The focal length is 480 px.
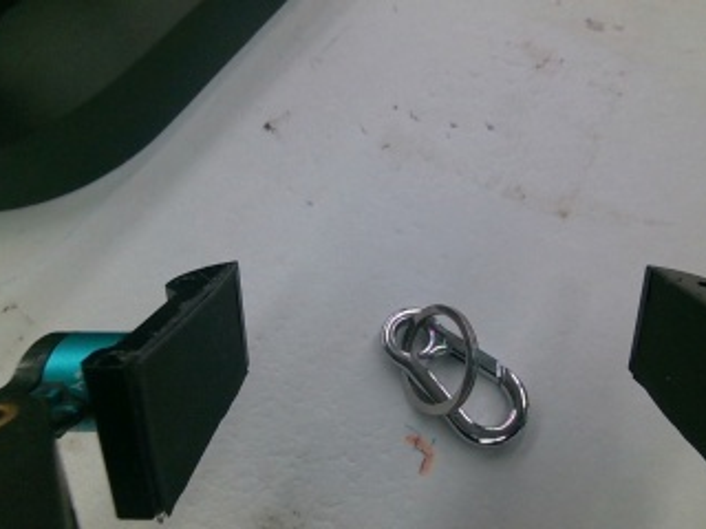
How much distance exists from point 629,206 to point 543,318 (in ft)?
0.174

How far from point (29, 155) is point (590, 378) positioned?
20.3 cm

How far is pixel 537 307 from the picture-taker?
0.480 feet

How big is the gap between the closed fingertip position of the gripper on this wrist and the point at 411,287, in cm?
4.4

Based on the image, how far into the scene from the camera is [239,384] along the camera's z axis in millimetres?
100

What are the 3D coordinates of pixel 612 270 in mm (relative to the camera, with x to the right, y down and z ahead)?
(83, 2, 148)

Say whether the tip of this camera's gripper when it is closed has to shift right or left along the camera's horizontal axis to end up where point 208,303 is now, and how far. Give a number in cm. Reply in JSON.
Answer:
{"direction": "left", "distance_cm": 4.4}

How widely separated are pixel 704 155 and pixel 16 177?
9.85 inches

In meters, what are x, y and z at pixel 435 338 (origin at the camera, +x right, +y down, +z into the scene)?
(0.025, 0.022, 0.142)

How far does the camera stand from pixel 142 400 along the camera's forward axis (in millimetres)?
66

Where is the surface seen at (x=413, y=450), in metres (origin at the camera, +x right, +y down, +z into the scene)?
(0.017, 0.052, 0.133)

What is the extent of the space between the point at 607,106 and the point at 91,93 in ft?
0.630

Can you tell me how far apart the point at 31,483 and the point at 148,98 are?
0.173m

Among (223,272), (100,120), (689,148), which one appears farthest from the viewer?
(100,120)

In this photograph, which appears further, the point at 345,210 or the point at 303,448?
the point at 345,210

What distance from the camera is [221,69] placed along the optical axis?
21.9cm

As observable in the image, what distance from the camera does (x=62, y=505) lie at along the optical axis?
5.1cm

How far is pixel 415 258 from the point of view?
0.161 m

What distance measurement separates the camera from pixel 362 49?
0.212 metres

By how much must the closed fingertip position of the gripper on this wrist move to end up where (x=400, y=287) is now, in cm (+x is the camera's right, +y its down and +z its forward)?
(-0.3, 0.0, 4.5)

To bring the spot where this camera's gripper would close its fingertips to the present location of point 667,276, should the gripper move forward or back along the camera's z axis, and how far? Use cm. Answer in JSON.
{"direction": "back", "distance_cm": 2.6}

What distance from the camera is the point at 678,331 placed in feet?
0.270

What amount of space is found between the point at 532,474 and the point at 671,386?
5.5 cm

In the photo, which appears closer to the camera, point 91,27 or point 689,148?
point 689,148

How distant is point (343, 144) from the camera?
0.619ft

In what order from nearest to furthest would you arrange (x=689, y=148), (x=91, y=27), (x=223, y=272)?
(x=223, y=272)
(x=689, y=148)
(x=91, y=27)

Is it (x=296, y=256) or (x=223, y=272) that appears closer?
(x=223, y=272)
